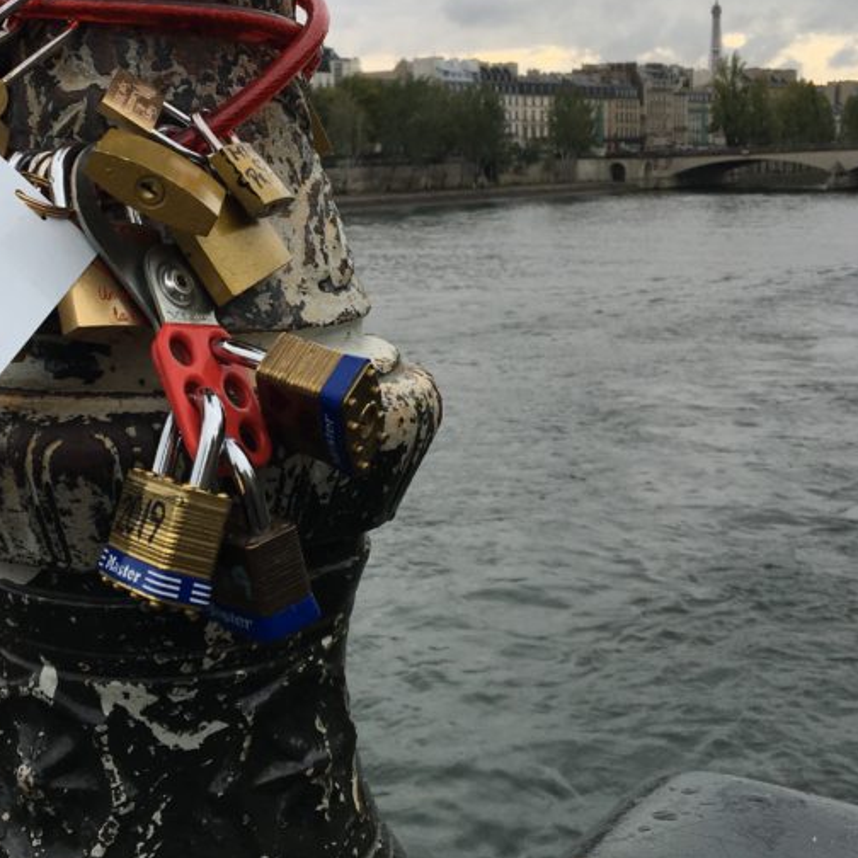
* **width of the brass padlock near (171, 521) in scene:** 1.4 inches.
